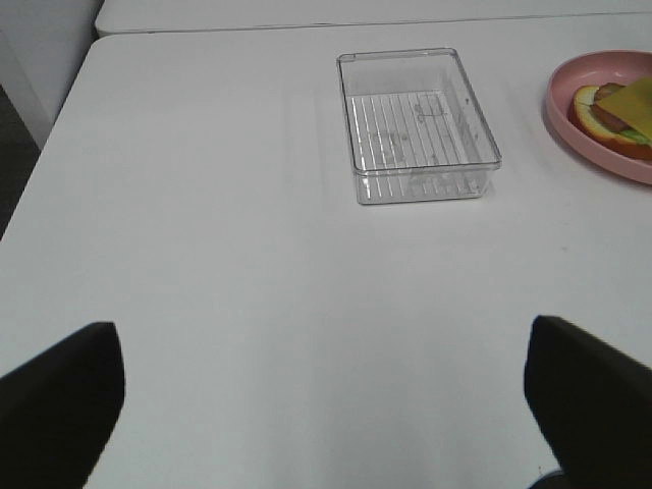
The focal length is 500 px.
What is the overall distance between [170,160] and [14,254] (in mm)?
164

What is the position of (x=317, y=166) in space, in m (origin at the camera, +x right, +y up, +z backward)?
(-0.007, 0.057, -0.514)

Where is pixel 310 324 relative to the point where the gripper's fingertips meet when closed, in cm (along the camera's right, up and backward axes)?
(-1.1, -4.9, -27.6)

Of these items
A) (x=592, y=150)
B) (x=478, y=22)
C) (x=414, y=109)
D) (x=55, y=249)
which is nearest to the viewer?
(x=55, y=249)

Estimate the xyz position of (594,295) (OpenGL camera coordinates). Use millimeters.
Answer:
(219, -60, -411)

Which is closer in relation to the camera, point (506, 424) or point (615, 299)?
point (506, 424)

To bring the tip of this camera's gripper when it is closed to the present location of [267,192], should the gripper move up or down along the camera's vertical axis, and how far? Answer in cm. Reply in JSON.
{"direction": "up", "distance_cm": 6.1}

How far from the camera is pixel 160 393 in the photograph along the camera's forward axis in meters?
0.36

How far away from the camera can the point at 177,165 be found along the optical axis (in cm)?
51.6

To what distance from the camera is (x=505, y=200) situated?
481mm

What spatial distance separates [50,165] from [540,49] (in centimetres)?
59.4

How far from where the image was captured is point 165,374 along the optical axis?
372mm

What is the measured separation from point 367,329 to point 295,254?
0.09 m

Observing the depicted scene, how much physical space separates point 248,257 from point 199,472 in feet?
0.57

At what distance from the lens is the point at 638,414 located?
0.08 m

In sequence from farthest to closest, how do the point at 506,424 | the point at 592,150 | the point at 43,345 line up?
the point at 592,150 → the point at 43,345 → the point at 506,424

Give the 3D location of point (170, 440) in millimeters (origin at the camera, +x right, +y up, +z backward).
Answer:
(-103, -147, -342)

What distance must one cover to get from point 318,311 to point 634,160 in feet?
1.07

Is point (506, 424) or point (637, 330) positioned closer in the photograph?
point (506, 424)

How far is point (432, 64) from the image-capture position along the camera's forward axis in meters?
0.57

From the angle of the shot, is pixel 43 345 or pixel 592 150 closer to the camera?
pixel 43 345

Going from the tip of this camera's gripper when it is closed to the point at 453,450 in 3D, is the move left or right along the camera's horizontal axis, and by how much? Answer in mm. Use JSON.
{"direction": "right", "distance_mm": 86}

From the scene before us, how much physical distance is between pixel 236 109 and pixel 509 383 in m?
0.40

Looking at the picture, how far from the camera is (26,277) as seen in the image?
1.410ft

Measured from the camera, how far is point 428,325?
39.5 centimetres

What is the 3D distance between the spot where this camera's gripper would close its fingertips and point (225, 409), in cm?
26.4

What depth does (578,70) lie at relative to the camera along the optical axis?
58.6 centimetres
